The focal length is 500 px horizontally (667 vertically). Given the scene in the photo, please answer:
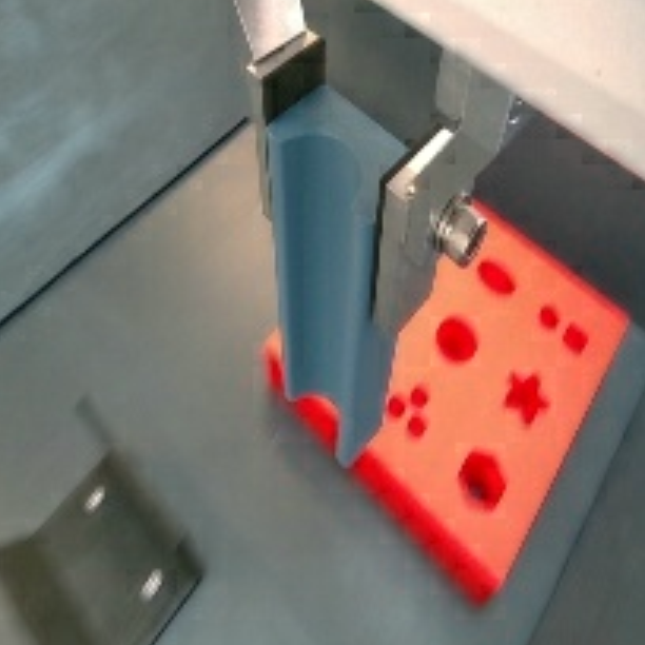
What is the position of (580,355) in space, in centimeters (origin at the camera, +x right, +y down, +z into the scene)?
(22.2, 2.1, 42.3)

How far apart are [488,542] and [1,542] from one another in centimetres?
38.4

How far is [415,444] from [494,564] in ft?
0.280

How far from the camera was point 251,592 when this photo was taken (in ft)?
1.249

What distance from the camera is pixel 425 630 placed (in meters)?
0.371

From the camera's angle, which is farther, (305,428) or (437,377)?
(305,428)

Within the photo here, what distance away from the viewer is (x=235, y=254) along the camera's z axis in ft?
1.742

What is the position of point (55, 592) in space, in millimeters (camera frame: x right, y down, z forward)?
(-201, 153, 363)

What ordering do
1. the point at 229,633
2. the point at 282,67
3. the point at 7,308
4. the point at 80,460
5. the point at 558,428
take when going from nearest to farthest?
the point at 282,67, the point at 229,633, the point at 558,428, the point at 80,460, the point at 7,308

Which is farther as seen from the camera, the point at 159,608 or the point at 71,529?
the point at 71,529

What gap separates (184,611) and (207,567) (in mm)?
29

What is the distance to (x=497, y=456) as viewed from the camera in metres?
0.381

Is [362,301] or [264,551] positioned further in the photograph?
[264,551]

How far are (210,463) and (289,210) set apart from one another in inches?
12.69

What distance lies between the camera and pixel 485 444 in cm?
38.5

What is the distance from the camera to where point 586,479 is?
0.424m

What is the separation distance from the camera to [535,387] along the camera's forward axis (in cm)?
40.9

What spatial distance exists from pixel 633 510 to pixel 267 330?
13.23 inches

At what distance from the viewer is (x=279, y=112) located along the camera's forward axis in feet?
0.438

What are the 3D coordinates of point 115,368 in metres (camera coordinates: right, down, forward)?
(-0.198, 0.033, 0.468)

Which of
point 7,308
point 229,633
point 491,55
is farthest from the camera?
point 7,308

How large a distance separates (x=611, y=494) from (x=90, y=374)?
47.2 centimetres

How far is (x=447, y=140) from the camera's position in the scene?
0.340 feet
